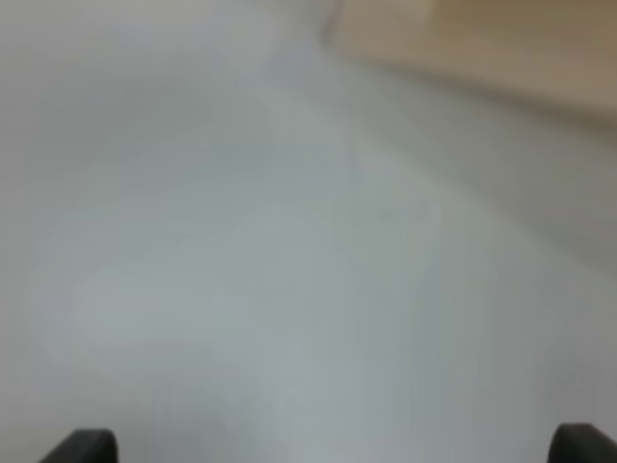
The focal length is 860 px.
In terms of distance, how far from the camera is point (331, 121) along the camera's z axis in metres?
0.39

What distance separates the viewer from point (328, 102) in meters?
0.40

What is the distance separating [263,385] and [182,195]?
0.09 meters

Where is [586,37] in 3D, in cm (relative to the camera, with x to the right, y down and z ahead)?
(12.3, -8.5, 39.0)

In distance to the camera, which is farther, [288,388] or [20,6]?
[20,6]

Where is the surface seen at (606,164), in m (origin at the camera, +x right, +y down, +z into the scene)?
(0.132, -0.030, 0.386)

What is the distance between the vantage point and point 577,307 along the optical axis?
1.180 ft

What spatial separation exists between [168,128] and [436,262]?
13.4 cm

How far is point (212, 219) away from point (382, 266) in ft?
0.25

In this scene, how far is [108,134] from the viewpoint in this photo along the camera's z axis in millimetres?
389

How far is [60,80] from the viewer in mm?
399

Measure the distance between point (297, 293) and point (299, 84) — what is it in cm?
10.1

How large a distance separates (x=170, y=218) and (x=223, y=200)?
24 millimetres

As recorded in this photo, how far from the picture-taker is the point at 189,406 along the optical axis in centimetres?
34.2

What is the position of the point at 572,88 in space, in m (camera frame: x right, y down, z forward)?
(0.116, -0.062, 0.384)

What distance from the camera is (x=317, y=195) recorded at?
379mm

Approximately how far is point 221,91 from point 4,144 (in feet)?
0.32

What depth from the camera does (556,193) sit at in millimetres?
380

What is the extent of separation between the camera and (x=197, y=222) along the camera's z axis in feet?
1.22
